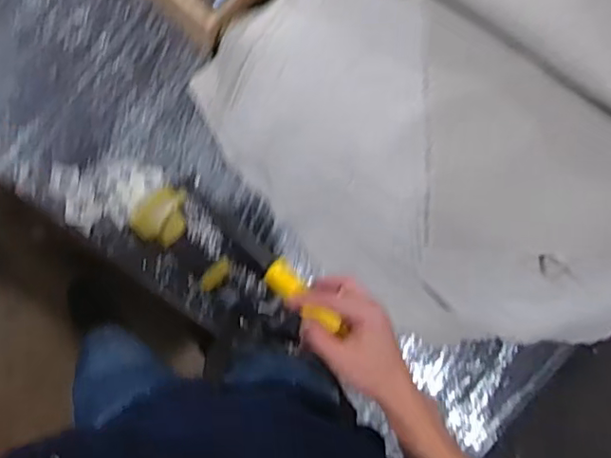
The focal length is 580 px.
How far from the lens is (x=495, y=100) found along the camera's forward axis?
71.8 cm

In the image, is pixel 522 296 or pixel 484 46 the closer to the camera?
pixel 484 46

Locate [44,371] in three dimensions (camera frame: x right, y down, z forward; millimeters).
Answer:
(-661, 360, 1349)

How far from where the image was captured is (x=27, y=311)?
1.331 m

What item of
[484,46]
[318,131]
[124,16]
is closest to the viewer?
[484,46]

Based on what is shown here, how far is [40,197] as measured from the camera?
0.858 m

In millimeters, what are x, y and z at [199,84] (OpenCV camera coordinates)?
(-168, -222, 881)

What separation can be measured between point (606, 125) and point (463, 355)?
1.329 feet

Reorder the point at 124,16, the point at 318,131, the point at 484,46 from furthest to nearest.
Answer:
the point at 124,16 > the point at 318,131 > the point at 484,46

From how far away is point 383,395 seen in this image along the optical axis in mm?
534

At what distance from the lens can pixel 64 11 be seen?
866 millimetres

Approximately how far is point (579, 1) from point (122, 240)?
0.669m

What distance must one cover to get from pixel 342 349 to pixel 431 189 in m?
0.293

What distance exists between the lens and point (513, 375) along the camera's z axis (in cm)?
97.1

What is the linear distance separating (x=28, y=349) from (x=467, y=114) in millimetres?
1142

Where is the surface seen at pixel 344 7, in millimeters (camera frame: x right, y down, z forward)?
(41, -265, 717)

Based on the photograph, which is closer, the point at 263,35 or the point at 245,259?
the point at 263,35

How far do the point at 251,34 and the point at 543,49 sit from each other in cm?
34.5

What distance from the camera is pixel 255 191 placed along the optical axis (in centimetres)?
89.4

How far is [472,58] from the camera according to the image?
0.708 metres

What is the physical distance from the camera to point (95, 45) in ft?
2.850

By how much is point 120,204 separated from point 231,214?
0.586ft

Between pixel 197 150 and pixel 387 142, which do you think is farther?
pixel 197 150
